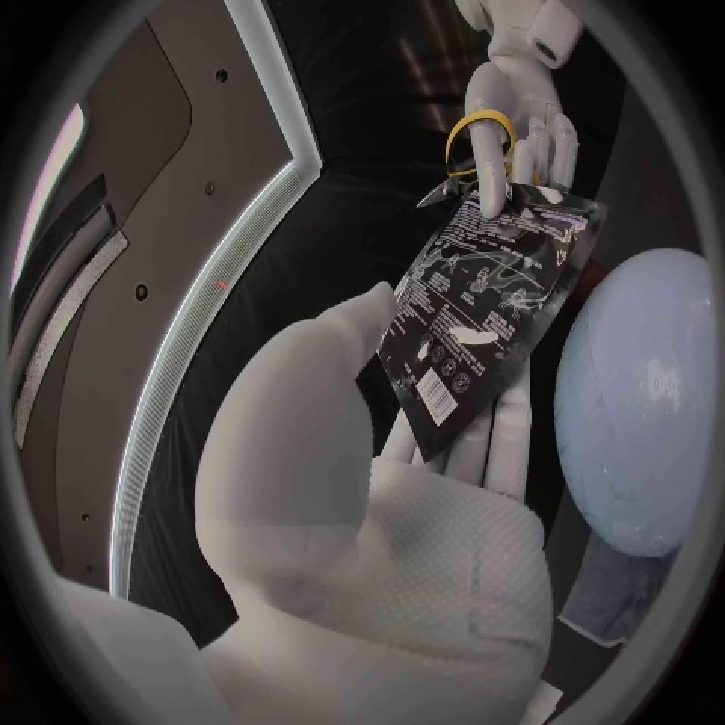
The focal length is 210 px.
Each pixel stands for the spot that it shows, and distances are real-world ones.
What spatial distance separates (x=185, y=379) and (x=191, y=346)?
185 mm

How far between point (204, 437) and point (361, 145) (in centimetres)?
167.0

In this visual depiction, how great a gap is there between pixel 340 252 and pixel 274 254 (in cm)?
49.2

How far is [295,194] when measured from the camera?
1268 millimetres

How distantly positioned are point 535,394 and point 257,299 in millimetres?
1327

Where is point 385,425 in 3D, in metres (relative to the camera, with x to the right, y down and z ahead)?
(0.071, 0.160, 0.646)

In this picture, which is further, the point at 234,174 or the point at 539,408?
the point at 234,174

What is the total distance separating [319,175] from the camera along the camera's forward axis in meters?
1.34

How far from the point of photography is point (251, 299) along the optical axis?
1065mm

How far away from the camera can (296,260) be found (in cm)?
105.3

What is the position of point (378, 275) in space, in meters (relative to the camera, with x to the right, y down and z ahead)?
(0.062, -0.304, 0.852)

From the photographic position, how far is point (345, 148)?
44.28 inches

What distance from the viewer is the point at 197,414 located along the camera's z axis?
0.91 meters

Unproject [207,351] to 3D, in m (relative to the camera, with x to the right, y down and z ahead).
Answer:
(-0.965, -0.061, 1.051)

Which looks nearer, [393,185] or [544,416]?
[544,416]

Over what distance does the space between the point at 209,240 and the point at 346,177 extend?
97.6 cm

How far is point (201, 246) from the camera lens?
0.91 m

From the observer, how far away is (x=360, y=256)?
92.5cm

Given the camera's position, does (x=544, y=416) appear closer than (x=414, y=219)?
Yes

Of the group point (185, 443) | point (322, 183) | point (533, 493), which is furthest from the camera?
point (322, 183)

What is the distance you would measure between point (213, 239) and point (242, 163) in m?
0.41

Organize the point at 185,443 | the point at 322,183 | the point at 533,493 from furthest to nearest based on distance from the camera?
the point at 322,183 > the point at 185,443 > the point at 533,493

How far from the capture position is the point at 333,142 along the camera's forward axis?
3.692ft
